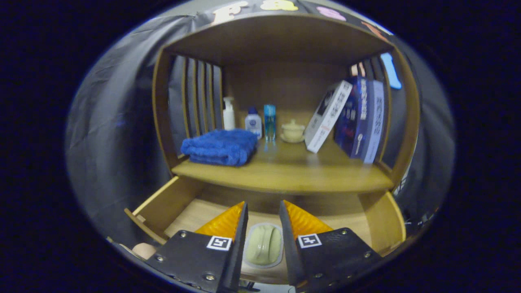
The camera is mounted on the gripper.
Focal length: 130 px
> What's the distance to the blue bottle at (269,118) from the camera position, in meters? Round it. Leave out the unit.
0.43
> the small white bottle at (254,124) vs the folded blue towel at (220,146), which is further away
small white bottle
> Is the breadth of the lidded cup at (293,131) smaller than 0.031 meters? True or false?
false
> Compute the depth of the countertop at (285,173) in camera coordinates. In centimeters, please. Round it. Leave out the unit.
27
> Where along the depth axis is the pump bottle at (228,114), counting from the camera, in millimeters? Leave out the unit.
458
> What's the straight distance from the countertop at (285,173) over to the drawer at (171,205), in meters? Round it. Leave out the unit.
0.30
